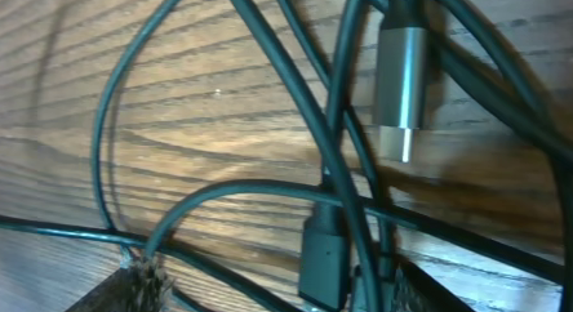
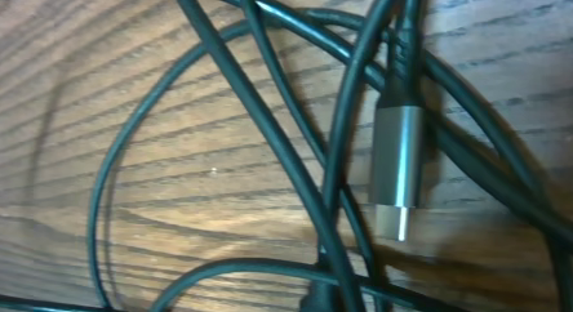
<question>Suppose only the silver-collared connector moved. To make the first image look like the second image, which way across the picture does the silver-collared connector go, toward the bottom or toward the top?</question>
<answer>Toward the bottom</answer>
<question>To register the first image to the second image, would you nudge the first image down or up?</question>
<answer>Down</answer>
